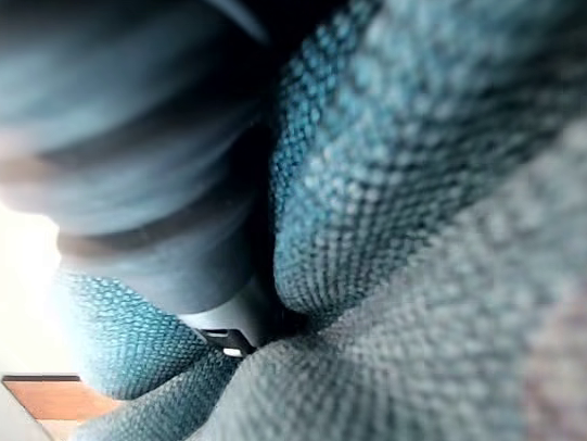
please estimate depth for pixel 201,280
[inches] Tell me briefly.
=> Around 3.0 inches.
Depth estimate for pixel 486,199, please. [inches] Tell me briefly.
=> Roughly 2.0 inches from the viewpoint.
How far is pixel 102,213 from me, looking through this camera, in inches? Tell me briefly.
=> Estimated at 2.3 inches.
How far apart are pixel 212,8 and pixel 445,199 in real space, point to point, in inches? Answer in a sentence.
=> The distance is about 1.8 inches.
I'd like to know the distance between pixel 201,280 and pixel 102,213. [inches] Tell me briefly.
=> Roughly 1.0 inches in a straight line.
Is the camera more than 1 inch away from pixel 212,8? True or false?
=> True.
